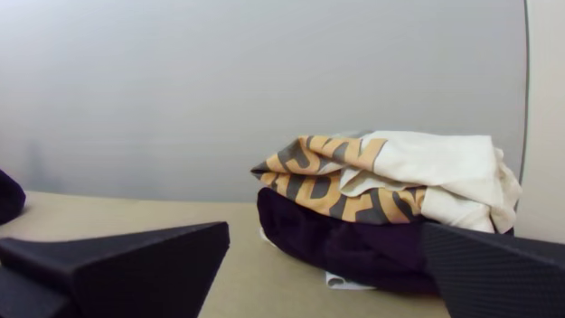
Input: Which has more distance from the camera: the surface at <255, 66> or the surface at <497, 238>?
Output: That's the surface at <255, 66>.
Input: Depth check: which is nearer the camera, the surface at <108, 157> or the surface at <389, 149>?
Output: It's the surface at <389, 149>.
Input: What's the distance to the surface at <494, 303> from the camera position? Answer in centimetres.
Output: Its depth is about 5.5 centimeters.
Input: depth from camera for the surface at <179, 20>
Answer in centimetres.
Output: It's about 63.4 centimeters away.
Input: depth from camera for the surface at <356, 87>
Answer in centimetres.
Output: Looks like 63.7 centimeters.
